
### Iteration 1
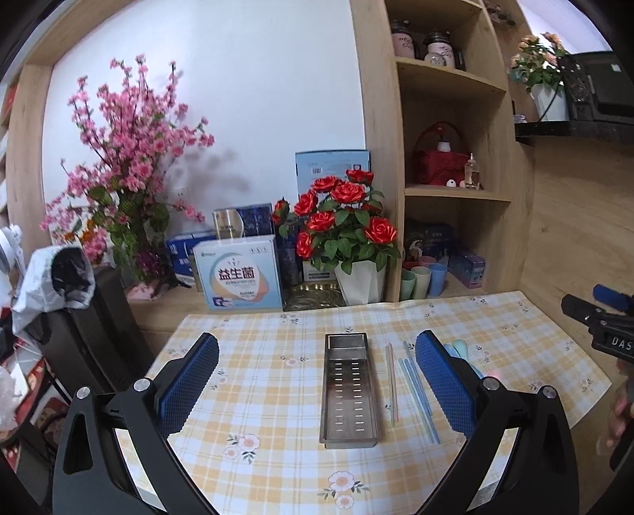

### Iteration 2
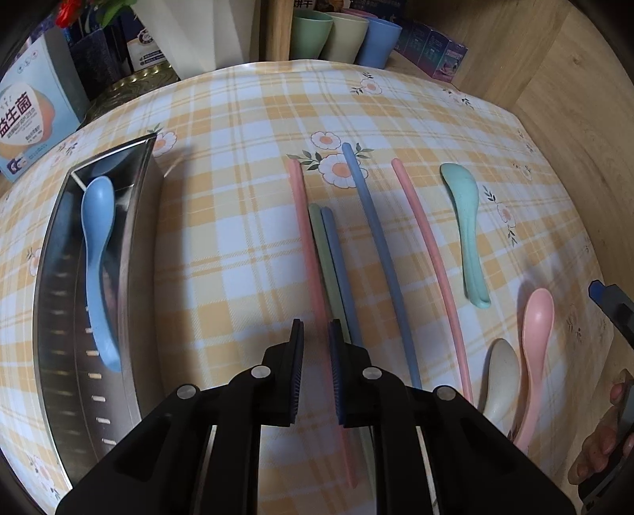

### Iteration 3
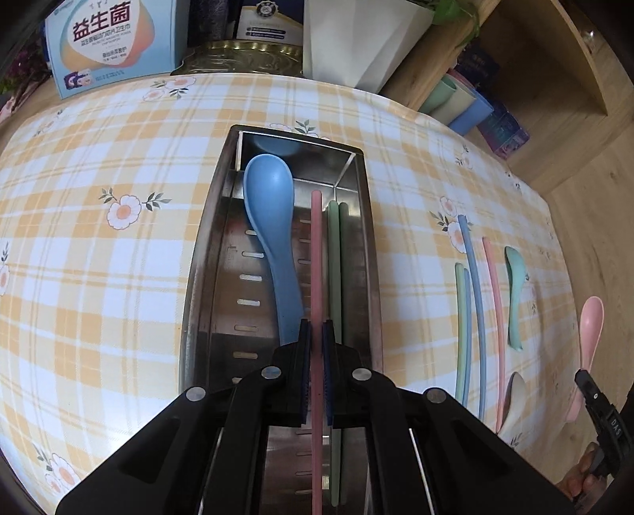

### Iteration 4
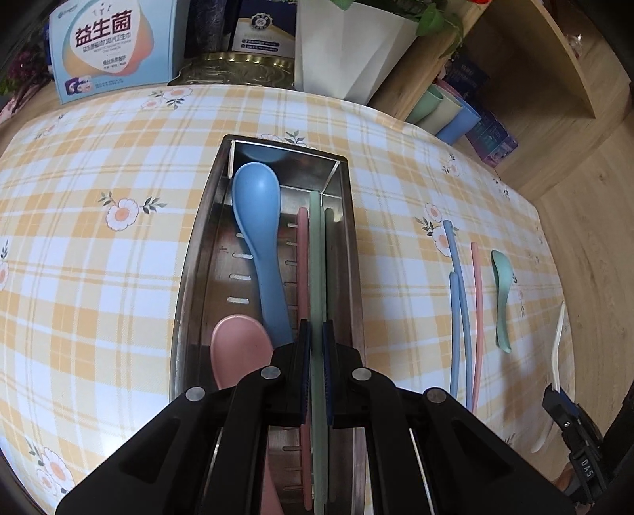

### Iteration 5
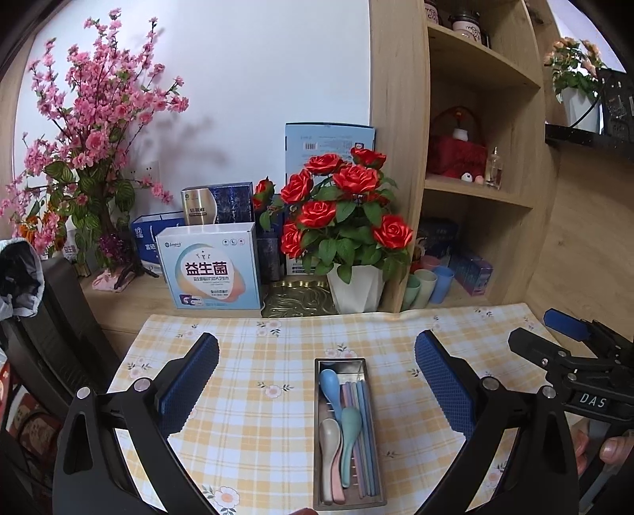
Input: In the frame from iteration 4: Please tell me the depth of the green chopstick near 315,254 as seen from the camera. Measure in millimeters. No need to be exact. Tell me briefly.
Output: 175 mm, roughly.
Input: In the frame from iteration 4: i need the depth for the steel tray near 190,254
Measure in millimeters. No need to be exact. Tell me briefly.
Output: It's roughly 112 mm from the lens.
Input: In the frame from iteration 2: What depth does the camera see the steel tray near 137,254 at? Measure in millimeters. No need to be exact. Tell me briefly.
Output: Roughly 107 mm from the viewpoint.
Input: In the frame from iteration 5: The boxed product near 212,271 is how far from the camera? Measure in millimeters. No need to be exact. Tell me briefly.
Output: Estimated at 597 mm.
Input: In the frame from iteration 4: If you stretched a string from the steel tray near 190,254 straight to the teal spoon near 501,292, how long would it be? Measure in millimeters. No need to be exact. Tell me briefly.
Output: Straight line: 319 mm.
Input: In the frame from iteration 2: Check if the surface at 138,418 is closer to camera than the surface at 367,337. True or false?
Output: true
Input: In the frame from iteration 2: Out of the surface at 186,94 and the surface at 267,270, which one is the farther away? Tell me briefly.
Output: That would be the surface at 186,94.
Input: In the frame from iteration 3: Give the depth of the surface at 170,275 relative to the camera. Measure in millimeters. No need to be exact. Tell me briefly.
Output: The camera is 134 mm from the surface at 170,275.
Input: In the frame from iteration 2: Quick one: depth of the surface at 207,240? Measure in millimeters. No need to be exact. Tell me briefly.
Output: The surface at 207,240 sits about 145 mm away.
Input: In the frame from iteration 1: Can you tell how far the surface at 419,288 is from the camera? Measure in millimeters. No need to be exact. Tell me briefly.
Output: That's 748 mm.
